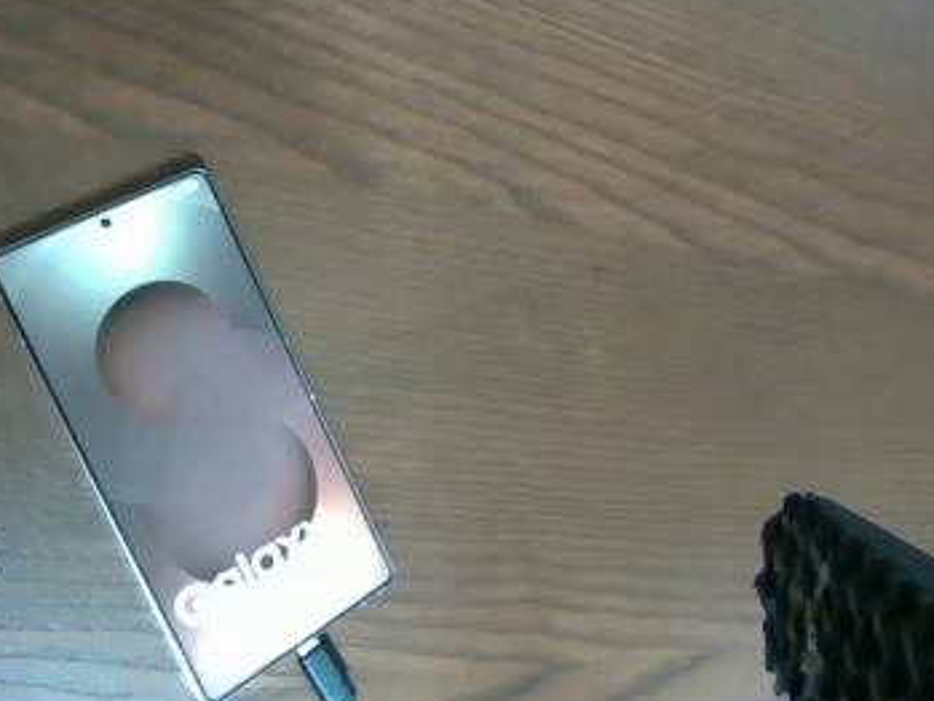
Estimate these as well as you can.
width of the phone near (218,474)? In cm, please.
~7.7 centimetres
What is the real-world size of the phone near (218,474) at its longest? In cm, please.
~16.3 centimetres
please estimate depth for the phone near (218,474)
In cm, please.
~29.8 centimetres
